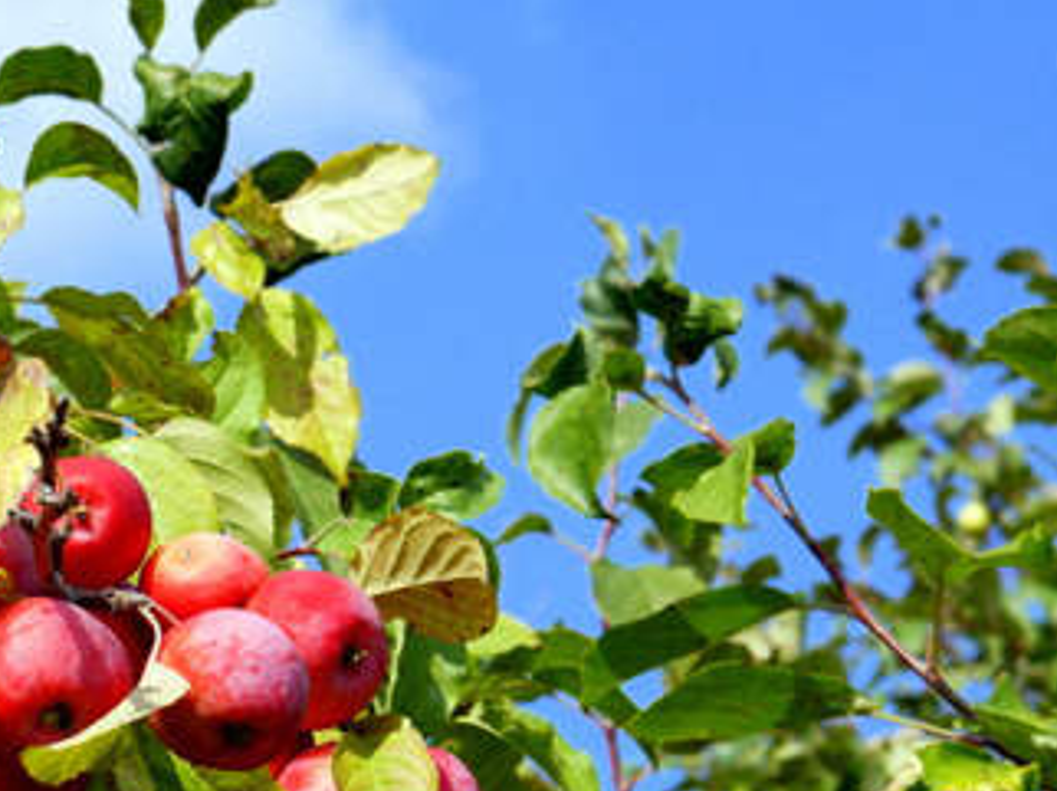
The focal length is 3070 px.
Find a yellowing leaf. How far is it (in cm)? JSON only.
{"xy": [428, 576], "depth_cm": 78.2}
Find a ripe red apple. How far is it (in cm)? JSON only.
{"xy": [44, 674], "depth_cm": 70.3}
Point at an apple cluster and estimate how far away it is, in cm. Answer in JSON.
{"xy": [100, 648], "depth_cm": 71.5}
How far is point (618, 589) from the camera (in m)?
1.051
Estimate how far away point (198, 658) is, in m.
0.715
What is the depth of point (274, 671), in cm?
71.5
